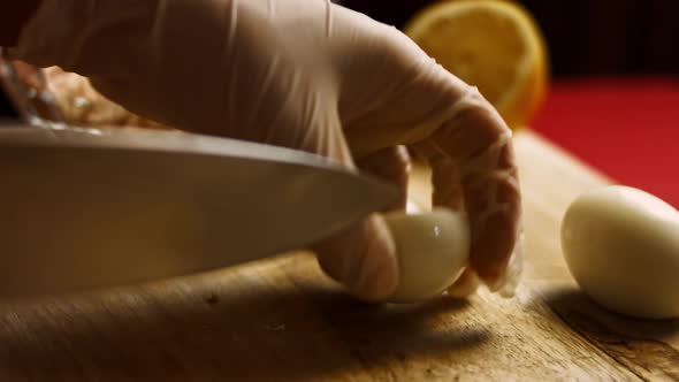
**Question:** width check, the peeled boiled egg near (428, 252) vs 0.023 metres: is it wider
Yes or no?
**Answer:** yes

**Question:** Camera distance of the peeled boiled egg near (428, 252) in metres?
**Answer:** 0.488 metres

